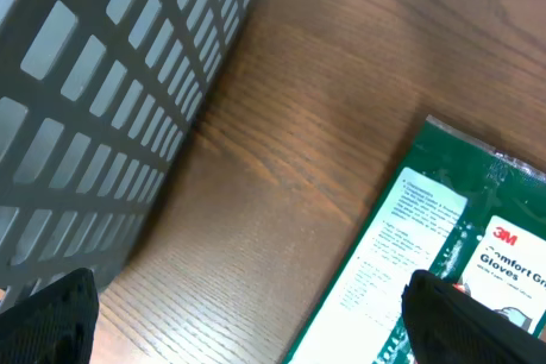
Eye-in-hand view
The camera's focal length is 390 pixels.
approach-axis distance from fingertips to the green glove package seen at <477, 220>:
0.161 m
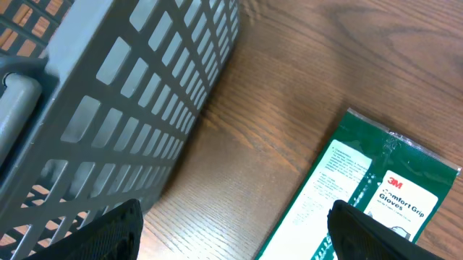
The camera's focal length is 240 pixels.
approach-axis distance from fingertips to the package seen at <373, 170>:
0.159 m
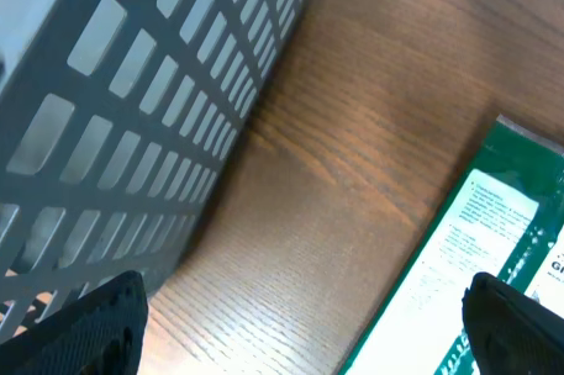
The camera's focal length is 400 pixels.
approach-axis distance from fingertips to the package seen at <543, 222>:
0.159 m
